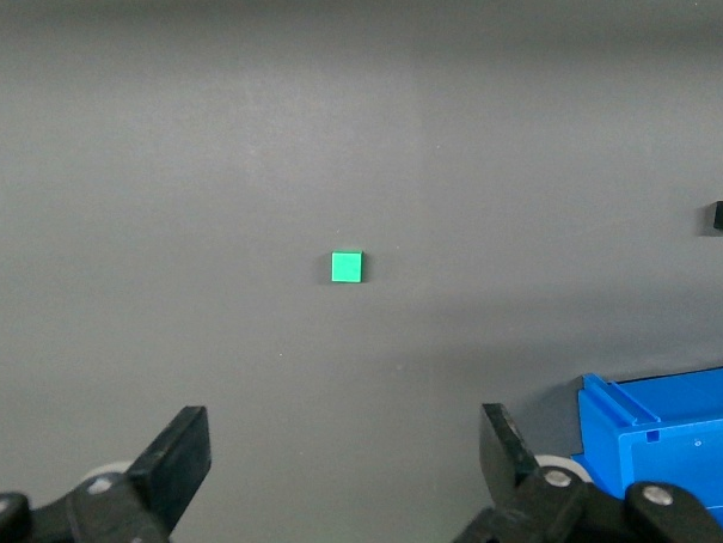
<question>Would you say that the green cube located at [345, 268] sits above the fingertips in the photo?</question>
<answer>Yes.</answer>
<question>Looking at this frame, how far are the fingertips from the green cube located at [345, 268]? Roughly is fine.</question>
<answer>About 417 mm.</answer>
